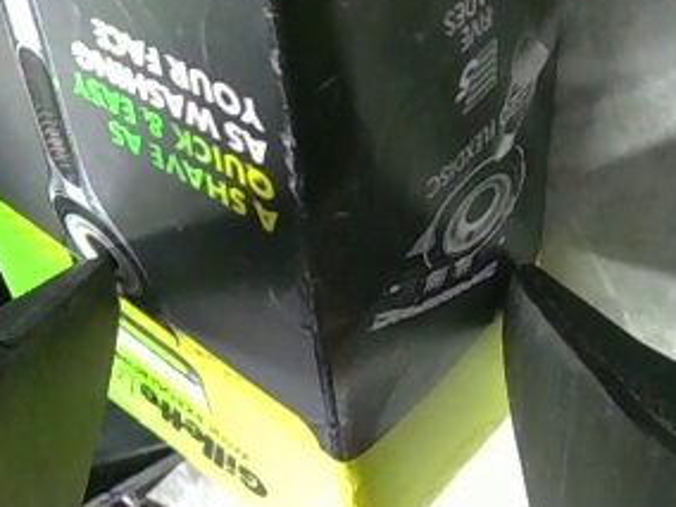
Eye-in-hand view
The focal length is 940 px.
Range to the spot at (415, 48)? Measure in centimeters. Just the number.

9.9

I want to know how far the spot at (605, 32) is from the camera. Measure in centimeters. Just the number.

12.4

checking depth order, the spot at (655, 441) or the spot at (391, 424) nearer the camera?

spot at (655, 441)

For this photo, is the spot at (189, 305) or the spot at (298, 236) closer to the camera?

spot at (298, 236)

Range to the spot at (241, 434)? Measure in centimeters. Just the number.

15.4

